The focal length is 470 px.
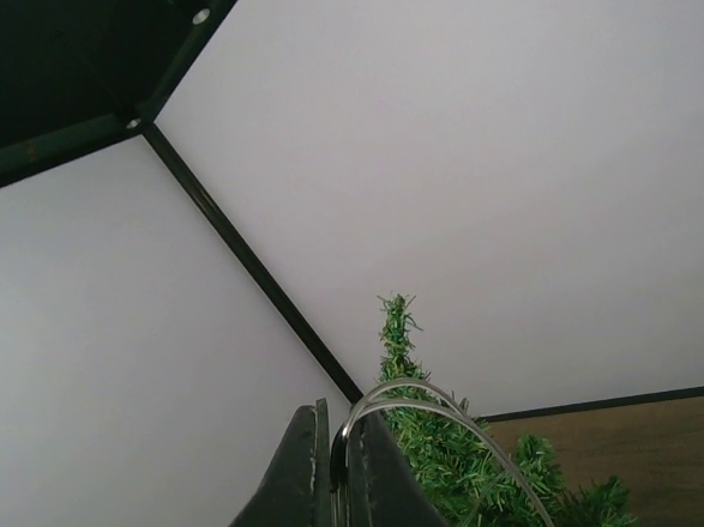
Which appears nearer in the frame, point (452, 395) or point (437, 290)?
point (437, 290)

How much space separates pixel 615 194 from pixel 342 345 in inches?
27.47

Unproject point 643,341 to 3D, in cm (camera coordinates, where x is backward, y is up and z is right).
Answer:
(-76.1, -12.9, 47.8)

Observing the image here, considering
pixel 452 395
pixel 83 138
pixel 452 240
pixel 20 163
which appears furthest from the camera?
pixel 83 138

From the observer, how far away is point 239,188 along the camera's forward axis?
104.5cm

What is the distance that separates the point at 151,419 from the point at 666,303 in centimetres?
91.1

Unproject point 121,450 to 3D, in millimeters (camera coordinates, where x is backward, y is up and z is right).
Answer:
(-831, -338, -414)

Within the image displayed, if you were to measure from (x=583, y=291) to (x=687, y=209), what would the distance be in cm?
19.7

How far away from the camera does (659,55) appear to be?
0.564 meters

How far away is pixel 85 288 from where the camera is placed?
0.883 m

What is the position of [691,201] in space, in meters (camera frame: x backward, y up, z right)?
(-0.625, 0.083, 0.457)

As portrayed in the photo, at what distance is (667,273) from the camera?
687 mm

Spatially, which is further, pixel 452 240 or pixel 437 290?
pixel 437 290

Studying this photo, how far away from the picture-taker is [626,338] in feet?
2.530

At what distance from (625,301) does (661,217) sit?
15.2 centimetres

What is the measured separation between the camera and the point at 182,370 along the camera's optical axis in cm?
95.6

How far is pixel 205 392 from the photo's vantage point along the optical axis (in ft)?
3.193

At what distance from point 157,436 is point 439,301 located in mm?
601

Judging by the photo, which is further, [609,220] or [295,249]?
[295,249]

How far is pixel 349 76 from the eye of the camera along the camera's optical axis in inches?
30.57

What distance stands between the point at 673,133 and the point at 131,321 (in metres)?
0.952

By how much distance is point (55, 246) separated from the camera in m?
0.872

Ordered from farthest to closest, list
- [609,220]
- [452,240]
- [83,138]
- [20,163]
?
[83,138] > [20,163] > [452,240] > [609,220]
